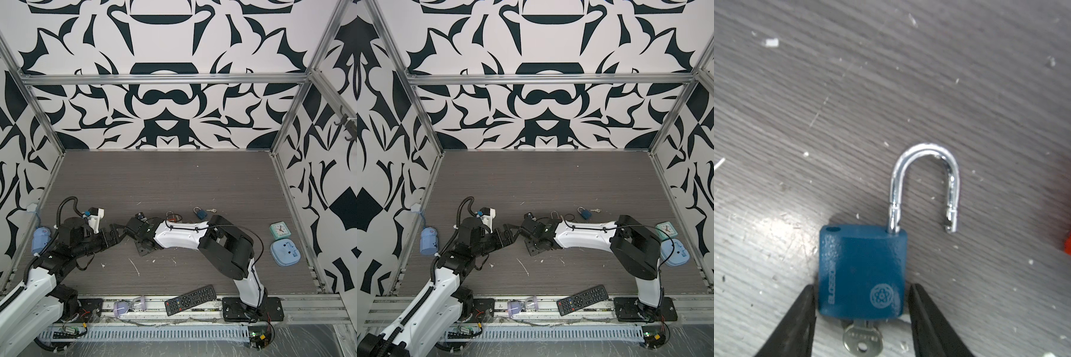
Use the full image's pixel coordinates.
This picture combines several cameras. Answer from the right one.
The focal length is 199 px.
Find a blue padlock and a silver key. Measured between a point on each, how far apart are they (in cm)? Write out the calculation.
Blue padlock: pixel (862, 271), depth ~ 8.2 cm
Silver key: pixel (862, 338), depth ~ 9.3 cm
Offset in the image plane ~ 3.4 cm
Depth offset = 9.3 - 8.2 = 1.1 cm
Distance = sqrt(offset in the image plane**2 + depth offset**2) = sqrt(3.4**2 + 1.1**2) = 3.6 cm
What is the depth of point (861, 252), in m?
0.082
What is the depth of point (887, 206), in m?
0.093
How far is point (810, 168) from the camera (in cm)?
9.2
